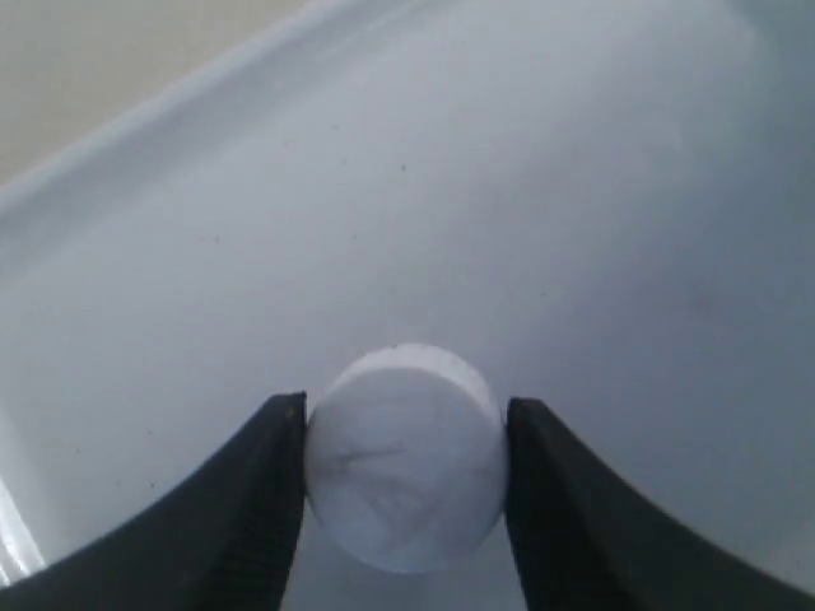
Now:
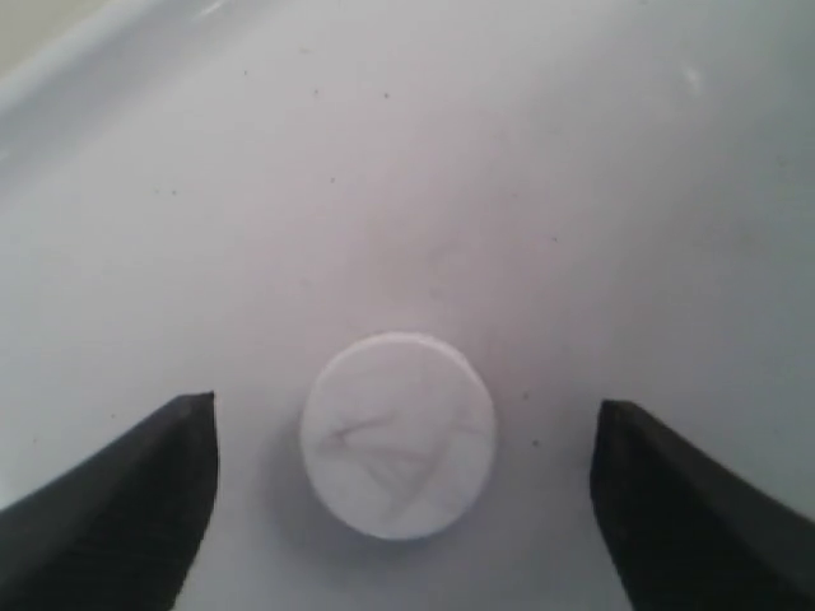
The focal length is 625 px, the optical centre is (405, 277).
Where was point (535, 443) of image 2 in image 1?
hidden
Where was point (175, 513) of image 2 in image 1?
on the gripper
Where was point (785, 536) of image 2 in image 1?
on the gripper
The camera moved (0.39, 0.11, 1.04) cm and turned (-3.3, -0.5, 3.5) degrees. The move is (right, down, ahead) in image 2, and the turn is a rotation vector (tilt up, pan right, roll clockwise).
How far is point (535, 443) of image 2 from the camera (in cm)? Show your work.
Same point in image 1: hidden, so can't triangulate
Depth by eye ≈ 14.0 cm
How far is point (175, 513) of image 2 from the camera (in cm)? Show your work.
Same point in image 1: it moves with the camera, so can't triangulate
Depth by eye ≈ 10.0 cm
